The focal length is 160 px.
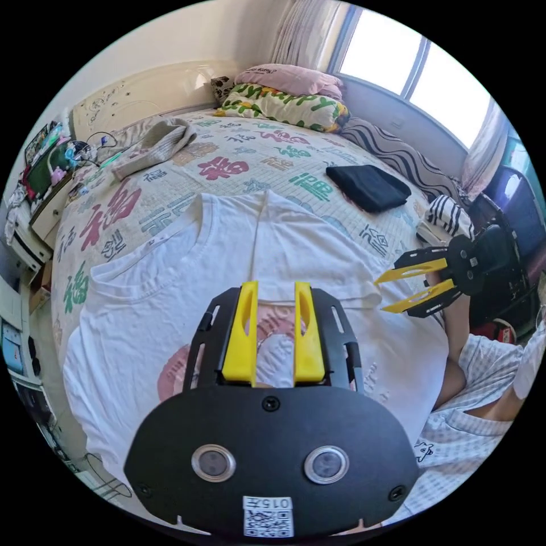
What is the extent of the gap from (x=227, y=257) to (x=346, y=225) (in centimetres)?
24.4

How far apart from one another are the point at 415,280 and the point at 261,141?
665 millimetres

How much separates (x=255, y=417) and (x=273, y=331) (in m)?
0.149

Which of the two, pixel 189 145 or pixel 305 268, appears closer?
pixel 305 268

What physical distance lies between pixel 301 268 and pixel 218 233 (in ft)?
0.473

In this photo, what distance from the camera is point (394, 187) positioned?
41.9 cm

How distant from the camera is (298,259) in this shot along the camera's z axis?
241 millimetres

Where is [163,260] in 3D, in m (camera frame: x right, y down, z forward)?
(-0.168, -0.025, 0.206)

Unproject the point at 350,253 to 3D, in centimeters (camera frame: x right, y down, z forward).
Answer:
(13.6, -4.2, 26.6)

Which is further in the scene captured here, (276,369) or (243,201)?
(243,201)

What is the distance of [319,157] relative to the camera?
45.7 centimetres

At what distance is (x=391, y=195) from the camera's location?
381 mm

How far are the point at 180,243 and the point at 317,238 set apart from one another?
22.9cm

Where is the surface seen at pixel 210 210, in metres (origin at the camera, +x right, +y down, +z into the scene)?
(-0.114, -0.119, 0.255)

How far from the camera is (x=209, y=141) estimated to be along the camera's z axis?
0.441m

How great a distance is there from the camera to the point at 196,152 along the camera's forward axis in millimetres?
390

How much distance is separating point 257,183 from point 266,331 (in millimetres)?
313

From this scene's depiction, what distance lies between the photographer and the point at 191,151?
39.4cm

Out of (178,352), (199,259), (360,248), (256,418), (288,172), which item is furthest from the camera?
(288,172)

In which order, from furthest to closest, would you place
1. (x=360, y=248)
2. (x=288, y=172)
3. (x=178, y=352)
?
(x=288, y=172)
(x=360, y=248)
(x=178, y=352)

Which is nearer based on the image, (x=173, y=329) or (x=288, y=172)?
(x=173, y=329)

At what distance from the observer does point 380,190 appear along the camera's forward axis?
37.7 cm

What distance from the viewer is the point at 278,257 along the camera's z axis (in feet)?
0.775
